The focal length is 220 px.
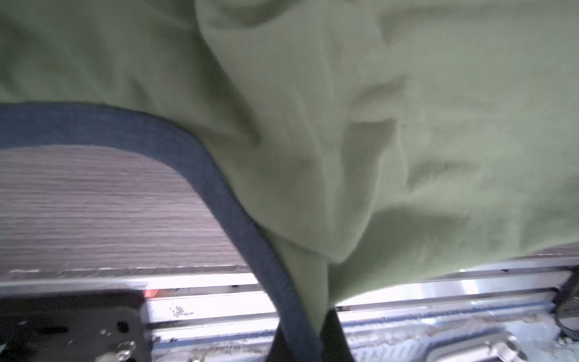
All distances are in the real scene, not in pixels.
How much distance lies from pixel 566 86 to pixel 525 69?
0.112ft

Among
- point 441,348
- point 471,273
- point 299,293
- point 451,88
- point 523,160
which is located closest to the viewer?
point 299,293

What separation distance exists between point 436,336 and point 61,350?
1.034ft

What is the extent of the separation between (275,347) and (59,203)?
132mm

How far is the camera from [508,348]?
249 mm

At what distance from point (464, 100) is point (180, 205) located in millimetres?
167

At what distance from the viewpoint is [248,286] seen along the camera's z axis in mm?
168

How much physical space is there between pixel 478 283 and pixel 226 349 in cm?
23.8

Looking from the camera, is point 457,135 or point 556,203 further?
point 556,203

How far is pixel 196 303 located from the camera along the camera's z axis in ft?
0.546

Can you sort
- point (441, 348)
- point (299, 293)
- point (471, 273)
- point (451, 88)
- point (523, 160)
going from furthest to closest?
point (441, 348)
point (471, 273)
point (523, 160)
point (451, 88)
point (299, 293)

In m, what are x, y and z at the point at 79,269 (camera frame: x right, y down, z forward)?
(-0.123, 0.048, 0.141)

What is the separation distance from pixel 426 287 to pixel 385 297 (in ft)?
0.131

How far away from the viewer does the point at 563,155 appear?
13.8cm

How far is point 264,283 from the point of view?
8.6 centimetres

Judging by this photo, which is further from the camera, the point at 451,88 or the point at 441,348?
the point at 441,348

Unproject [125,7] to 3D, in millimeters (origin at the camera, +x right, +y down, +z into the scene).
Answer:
(-60, -59, 82)

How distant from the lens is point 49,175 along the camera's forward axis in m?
0.115

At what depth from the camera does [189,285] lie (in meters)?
0.159

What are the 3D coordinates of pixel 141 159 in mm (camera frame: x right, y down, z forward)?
(-75, -10, 118)

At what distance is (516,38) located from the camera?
10.6cm

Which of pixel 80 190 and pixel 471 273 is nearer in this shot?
pixel 80 190

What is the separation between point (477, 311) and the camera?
0.765ft
